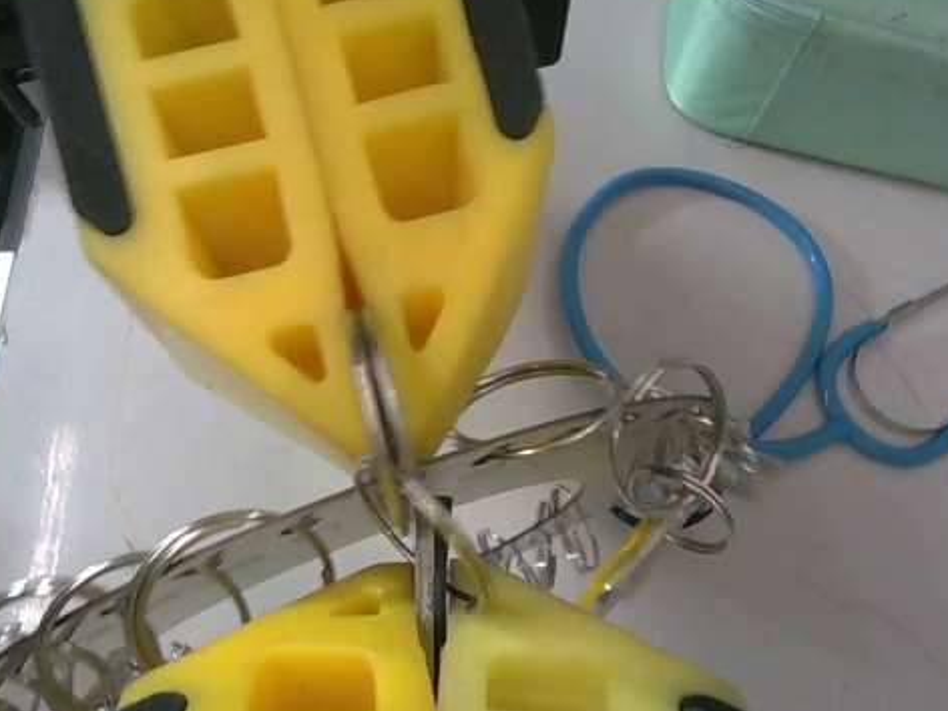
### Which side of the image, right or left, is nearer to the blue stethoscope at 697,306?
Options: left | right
right

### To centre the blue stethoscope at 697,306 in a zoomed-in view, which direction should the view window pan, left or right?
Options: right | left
right

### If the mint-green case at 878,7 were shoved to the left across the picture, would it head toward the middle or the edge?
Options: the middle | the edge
the middle

